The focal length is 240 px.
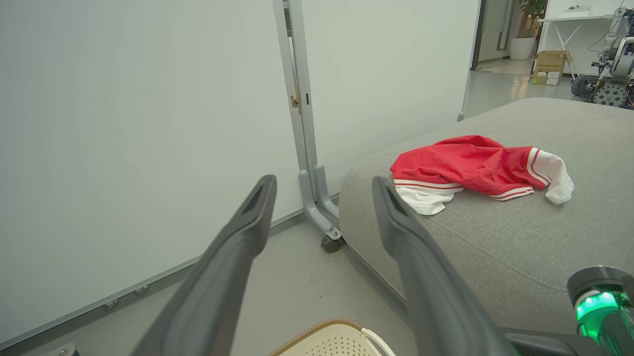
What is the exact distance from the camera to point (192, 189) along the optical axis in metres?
0.678

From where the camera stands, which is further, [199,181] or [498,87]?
[498,87]

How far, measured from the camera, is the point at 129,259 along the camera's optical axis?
645 millimetres

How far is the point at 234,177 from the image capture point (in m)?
0.735

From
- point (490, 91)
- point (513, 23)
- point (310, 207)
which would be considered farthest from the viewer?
point (513, 23)

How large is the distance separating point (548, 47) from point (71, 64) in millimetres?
4126

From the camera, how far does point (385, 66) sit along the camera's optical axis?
0.909m

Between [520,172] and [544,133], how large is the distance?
0.331m

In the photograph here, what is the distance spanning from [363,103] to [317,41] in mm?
287

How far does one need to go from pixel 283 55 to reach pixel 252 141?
0.874ft

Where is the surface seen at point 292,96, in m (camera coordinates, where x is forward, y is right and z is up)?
(0.754, -0.075, 0.232)

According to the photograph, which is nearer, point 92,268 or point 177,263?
point 92,268

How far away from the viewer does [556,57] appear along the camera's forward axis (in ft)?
8.231

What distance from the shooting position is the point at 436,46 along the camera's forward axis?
3.354 feet

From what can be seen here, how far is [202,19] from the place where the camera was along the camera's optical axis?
560mm

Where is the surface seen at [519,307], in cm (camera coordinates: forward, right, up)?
(33.0, 29.0, -19.7)

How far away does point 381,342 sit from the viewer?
0.410m

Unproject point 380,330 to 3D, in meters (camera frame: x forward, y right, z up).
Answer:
(0.584, 0.156, -0.395)

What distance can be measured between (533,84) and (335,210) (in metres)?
3.448

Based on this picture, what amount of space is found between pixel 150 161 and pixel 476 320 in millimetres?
712

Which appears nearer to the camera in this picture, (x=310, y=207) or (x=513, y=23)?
(x=310, y=207)

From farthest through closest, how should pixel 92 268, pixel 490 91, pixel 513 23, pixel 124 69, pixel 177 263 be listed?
pixel 513 23 → pixel 490 91 → pixel 177 263 → pixel 92 268 → pixel 124 69

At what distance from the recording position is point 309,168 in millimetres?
880
